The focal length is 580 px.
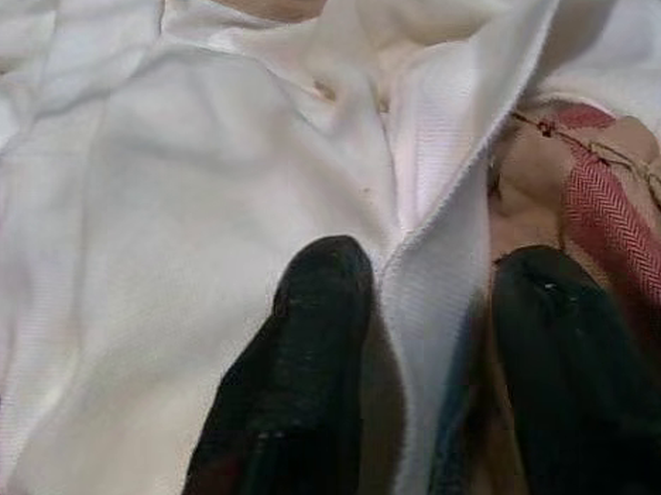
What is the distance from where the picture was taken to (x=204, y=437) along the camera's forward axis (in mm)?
66

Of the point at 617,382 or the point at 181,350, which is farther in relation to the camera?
the point at 181,350

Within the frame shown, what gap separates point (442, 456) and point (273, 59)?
153mm

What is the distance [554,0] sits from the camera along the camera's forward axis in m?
0.134

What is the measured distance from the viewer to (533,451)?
7.3cm

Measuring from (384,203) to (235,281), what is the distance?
0.118 feet

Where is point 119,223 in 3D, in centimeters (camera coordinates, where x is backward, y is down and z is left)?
(-13.6, -0.6, 4.8)

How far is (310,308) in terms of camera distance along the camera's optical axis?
7.5 centimetres

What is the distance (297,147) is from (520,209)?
56 mm

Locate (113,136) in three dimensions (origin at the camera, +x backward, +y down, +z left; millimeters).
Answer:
(-159, -30, 58)

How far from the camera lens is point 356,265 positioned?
0.087 m

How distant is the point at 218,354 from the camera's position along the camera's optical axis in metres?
0.108

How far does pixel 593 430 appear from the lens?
0.195 ft

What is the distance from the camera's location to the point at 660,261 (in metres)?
0.094

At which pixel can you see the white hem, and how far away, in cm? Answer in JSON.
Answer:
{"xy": [423, 254], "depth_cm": 9.8}

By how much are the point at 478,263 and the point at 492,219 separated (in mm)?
19

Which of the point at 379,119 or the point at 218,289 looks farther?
the point at 379,119

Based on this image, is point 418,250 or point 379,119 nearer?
point 418,250
